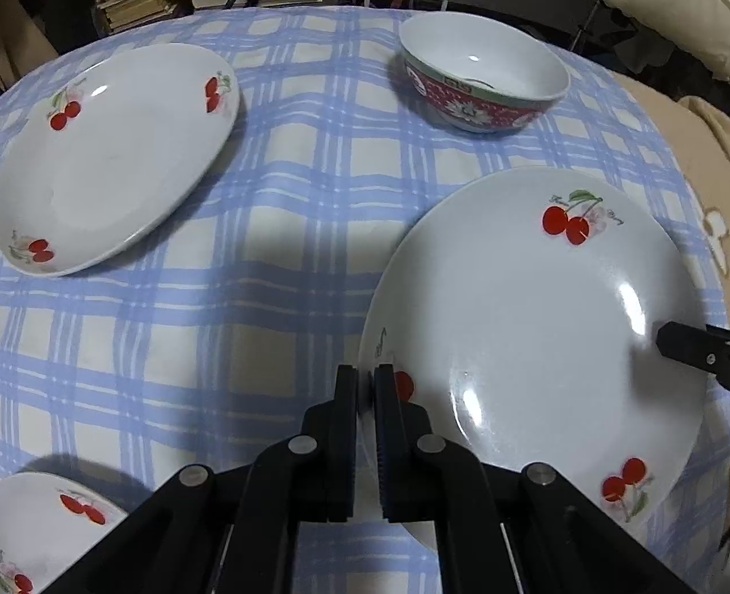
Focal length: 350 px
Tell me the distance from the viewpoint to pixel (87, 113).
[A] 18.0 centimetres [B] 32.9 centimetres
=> A
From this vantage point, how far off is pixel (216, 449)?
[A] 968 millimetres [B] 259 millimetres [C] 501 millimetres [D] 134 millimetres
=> D
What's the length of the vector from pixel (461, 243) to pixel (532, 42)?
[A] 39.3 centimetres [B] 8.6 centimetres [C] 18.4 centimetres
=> C
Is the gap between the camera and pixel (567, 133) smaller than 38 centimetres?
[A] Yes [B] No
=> A
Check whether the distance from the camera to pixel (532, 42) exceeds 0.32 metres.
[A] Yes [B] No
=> B
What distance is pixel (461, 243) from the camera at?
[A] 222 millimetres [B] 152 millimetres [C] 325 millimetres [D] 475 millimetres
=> B
